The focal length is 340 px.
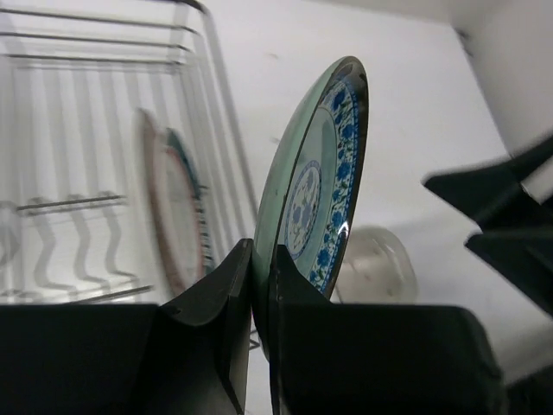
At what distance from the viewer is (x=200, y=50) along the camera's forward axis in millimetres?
530

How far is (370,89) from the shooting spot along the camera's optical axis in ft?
2.11

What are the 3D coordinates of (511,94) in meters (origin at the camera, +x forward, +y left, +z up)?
(0.810, -0.568, 0.280)

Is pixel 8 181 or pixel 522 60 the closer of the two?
pixel 8 181

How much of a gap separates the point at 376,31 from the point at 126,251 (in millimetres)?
650

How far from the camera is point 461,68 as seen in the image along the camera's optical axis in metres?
0.78

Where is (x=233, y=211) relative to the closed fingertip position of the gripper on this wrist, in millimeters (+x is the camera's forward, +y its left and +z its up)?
(317, 53, 16)

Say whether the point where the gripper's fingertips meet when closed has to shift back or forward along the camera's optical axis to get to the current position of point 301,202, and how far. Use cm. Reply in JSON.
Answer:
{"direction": "forward", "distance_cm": 3.9}

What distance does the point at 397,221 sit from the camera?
1.853ft

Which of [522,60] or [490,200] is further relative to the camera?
[522,60]

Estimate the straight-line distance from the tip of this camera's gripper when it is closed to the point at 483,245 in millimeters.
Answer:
164

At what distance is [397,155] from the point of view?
613 millimetres

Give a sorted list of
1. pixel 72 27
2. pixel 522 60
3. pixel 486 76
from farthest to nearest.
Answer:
1. pixel 486 76
2. pixel 522 60
3. pixel 72 27

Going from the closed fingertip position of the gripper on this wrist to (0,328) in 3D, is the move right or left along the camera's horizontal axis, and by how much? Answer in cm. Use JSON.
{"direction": "left", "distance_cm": 2.1}

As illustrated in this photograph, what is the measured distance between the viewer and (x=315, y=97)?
12.4 centimetres

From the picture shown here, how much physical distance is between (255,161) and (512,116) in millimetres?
694

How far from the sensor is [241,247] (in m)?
0.13

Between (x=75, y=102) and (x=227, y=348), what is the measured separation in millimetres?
475

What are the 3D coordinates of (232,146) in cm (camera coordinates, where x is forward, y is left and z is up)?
(49.8, 6.4, 9.4)

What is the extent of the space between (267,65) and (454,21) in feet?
1.67

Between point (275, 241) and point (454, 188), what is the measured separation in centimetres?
25.4

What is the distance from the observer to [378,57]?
682 mm

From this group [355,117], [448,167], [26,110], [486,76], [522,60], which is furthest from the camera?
[486,76]

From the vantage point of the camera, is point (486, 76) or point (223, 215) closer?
point (223, 215)

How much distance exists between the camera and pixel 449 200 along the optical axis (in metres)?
0.31

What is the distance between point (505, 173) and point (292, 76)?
0.39 m

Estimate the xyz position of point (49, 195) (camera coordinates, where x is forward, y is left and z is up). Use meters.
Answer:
(0.388, 0.262, 0.017)
